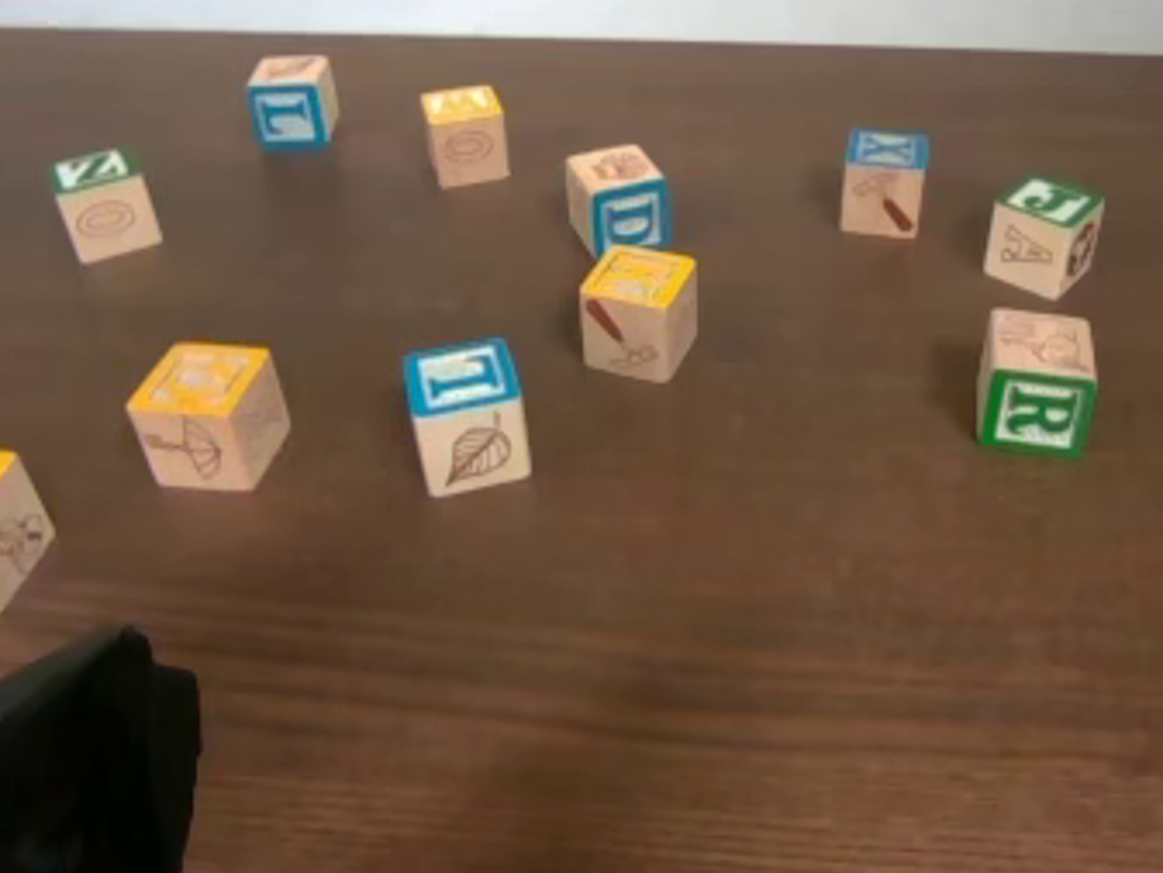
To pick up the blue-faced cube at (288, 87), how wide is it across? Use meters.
It measures about 0.037 m.
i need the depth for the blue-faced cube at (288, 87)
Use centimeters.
49.0 cm from the camera.
